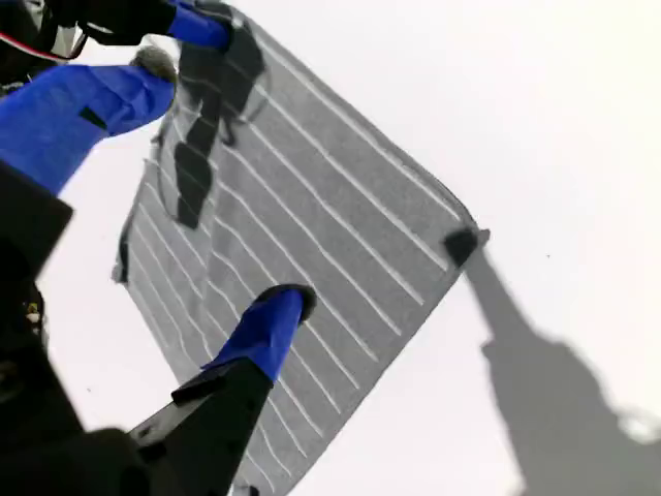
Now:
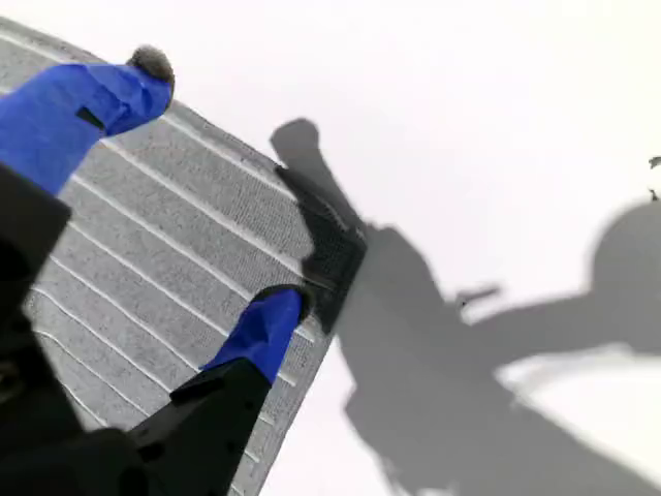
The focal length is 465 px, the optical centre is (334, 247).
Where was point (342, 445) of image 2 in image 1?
[442, 404]
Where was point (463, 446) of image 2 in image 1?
[549, 429]
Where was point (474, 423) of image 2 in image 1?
[565, 410]
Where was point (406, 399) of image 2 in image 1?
[509, 376]
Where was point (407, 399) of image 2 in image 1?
[510, 376]
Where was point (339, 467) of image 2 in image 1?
[434, 422]
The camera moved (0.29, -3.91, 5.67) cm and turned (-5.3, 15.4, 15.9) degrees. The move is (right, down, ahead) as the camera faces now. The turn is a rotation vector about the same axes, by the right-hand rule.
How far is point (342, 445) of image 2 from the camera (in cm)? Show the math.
Match in image 1: (442, 404)
Lens distortion: small
Corrected for the turn = (442, 404) rotated by (5.3, -15.4, -15.9) degrees = (346, 337)
Parallax in y = 337 − 445 = -108 px
Pixels from centre = 337 − 247 = 90 px
Depth = (focal length × move down − pixels from centre × move ahead) ÷ parallax = (465 × (-3.91) − 90 × 5.67) ÷ (-108) = (-1818.15 − 510.3) ÷ (-108) = -2328.45 ÷ (-108) = 21.6 cm
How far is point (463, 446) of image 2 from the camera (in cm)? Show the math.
Match in image 1: (549, 429)
Lens distortion: small
Corrected for the turn = (549, 429) rotated by (5.3, -15.4, -15.9) degrees = (439, 326)
Parallax in y = 326 − 446 = -120 px
Pixels from centre = 326 − 247 = 79 px
Depth = (focal length × move down − pixels from centre × move ahead) ÷ parallax = (465 × (-3.91) − 79 × 5.67) ÷ (-120) = (-1818.15 − 447.93) ÷ (-120) = -2266.08 ÷ (-120) = 18.9 cm
